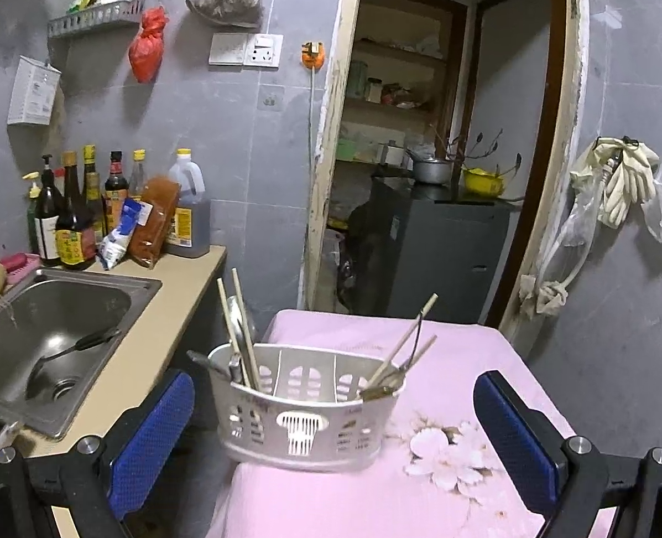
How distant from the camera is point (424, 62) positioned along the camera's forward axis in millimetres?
1848

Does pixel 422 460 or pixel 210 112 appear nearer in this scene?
pixel 422 460

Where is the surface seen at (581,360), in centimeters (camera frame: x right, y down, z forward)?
(77.5, 27.9, 81.8)

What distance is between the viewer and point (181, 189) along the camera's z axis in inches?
27.95

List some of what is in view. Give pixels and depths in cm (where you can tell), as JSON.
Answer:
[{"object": "steel sink", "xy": [41, 333]}, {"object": "grey cabinet", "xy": [439, 244], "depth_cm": 131.1}, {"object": "white slotted utensil caddy", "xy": [307, 410], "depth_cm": 27.9}, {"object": "pink flowered tablecloth", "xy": [395, 527], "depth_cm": 26.8}, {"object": "ladle", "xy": [79, 346], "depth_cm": 45.0}]

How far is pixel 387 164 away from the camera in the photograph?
1998mm

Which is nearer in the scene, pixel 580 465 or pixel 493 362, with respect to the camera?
pixel 580 465

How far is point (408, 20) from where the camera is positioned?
174.0cm

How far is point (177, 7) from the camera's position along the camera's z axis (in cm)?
59.4

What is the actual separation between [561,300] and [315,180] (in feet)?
2.572

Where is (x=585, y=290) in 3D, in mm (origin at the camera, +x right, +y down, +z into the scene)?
(793, 62, 846)

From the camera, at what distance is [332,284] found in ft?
6.367

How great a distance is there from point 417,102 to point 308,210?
1.548 meters

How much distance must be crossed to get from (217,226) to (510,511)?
84.8cm

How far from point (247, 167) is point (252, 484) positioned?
2.266ft

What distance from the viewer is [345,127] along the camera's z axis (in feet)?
6.629

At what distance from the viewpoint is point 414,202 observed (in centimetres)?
122.4
